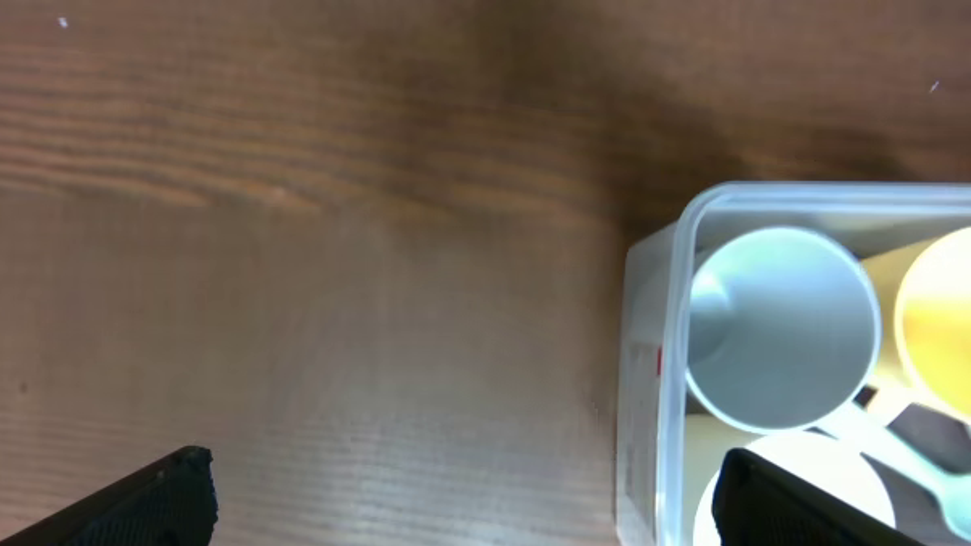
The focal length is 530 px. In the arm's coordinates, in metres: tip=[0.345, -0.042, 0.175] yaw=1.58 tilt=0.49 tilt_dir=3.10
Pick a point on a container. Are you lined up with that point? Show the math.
Container: pixel (876, 217)
Spot straight below the gripper: (452, 369)
Gap right in the picture ≈ 0.155 m
Gap up in the picture ≈ 0.067 m
Picture right, in the arm's axes = (cos(yaw), sin(yaw)) = (cos(1.58), sin(1.58)) = (-0.009, 1.000)
Picture up, in the arm's axes = (-sin(yaw), cos(yaw)) = (-1.000, -0.009)
Move = gap right × picture right + gap up × picture up = 0.155 × (-0.009, 1.000) + 0.067 × (-1.000, -0.009) = (-0.068, 0.154) m
New position = tip + move = (0.345, -0.042) + (-0.068, 0.154) = (0.277, 0.112) m
Length of the move = √((-0.068)² + 0.154²) = 0.168 m
Lined up (within 0.02 m)? 0.168 ≥ 0.02, so no
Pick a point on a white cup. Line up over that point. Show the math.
White cup: pixel (786, 314)
Spot straight below the gripper: (452, 369)
Gap right in the picture ≈ 0.143 m
Gap up in the picture ≈ 0.031 m
Picture right, in the arm's axes = (cos(yaw), sin(yaw)) = (cos(1.58), sin(1.58)) = (-0.009, 1.000)
Picture up, in the arm's axes = (-sin(yaw), cos(yaw)) = (-1.000, -0.009)
Move = gap right × picture right + gap up × picture up = 0.143 × (-0.009, 1.000) + 0.031 × (-1.000, -0.009) = (-0.032, 0.143) m
New position = tip + move = (0.345, -0.042) + (-0.032, 0.143) = (0.313, 0.101) m
Length of the move = √((-0.032)² + 0.143²) = 0.147 m
Lined up before moving (within 0.02 m)? 0.147 ≥ 0.02, so no
